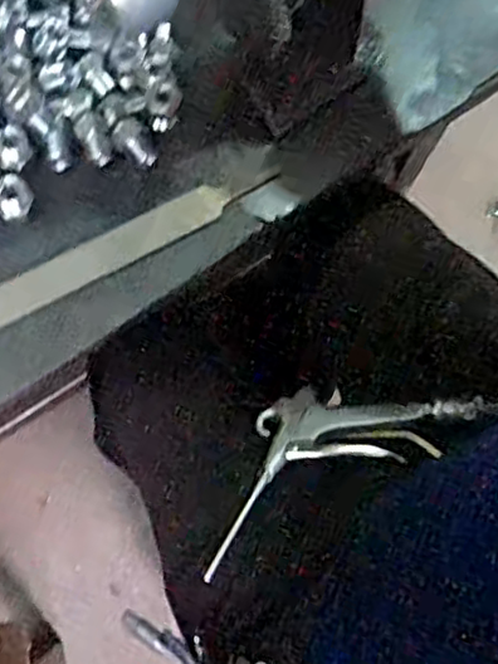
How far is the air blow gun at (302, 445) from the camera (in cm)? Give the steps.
Edge pixels: (211, 559), (487, 405)
True size ≈ 24.1 cm
Apparent size = √((487 - 211)² + (559 - 405)²) = 316 px
Focal length ≈ 760 px
Distance from the camera = focal length · true size / apparent size = 760 · 24.1 / 316 = 58.0 cm
